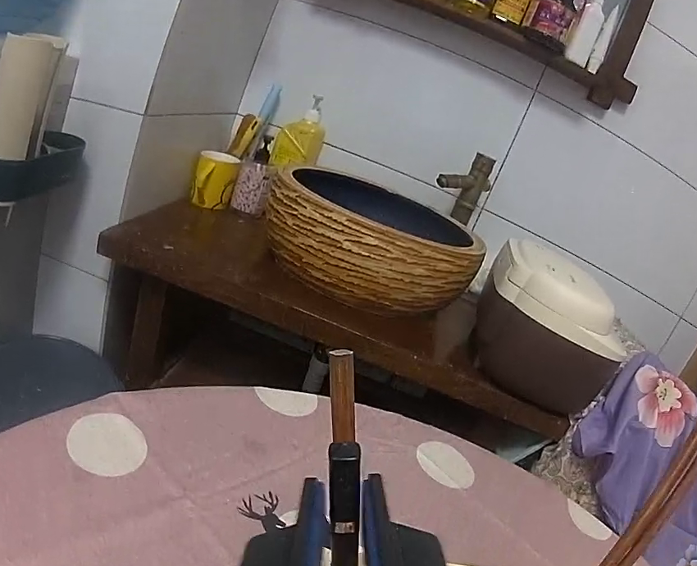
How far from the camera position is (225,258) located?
787 millimetres

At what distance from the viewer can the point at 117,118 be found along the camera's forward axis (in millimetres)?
728

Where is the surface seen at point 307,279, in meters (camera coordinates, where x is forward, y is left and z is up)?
(0.773, 0.063, 0.006)

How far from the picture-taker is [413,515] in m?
0.41

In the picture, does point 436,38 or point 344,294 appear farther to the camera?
point 436,38

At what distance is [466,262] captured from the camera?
76.8 cm

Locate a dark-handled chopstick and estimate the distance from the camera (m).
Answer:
(343, 469), 0.114 m

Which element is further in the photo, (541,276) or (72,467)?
(541,276)

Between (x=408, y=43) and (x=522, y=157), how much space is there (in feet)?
1.14

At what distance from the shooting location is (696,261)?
1.04 m

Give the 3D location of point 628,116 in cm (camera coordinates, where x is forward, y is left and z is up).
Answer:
(97.0, -62.4, 40.1)

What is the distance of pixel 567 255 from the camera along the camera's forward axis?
43.08 inches

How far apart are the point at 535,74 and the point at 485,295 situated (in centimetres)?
57.2

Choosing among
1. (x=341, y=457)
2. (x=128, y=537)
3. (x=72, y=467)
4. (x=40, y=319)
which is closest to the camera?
(x=341, y=457)

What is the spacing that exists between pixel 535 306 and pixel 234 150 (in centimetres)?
72.2

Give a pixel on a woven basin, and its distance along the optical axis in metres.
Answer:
(375,248), 0.707 metres

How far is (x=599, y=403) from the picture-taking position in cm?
74.0

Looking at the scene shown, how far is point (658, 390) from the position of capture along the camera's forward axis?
2.298ft

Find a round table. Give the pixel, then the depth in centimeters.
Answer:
[179,494], 34.2 centimeters

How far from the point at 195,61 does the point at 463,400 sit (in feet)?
2.38
